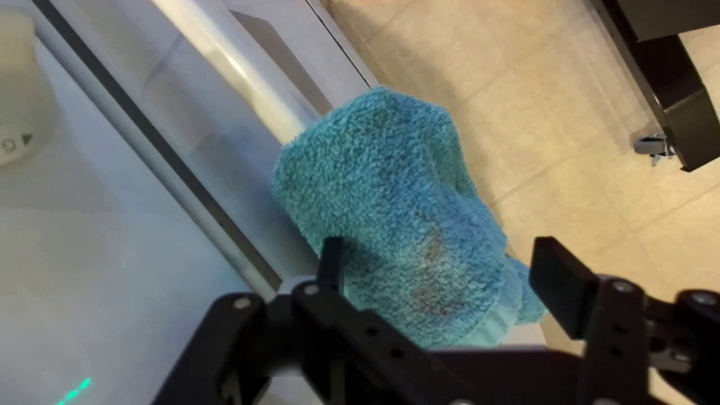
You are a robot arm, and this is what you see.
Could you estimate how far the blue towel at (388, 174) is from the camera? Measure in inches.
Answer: 6.4
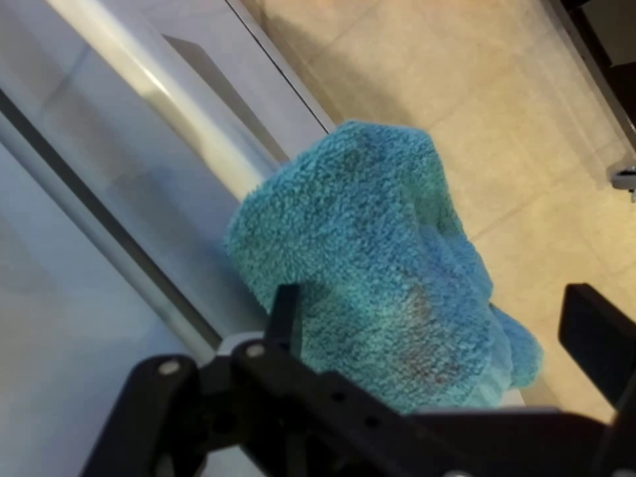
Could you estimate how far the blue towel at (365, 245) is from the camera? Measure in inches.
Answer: 6.4
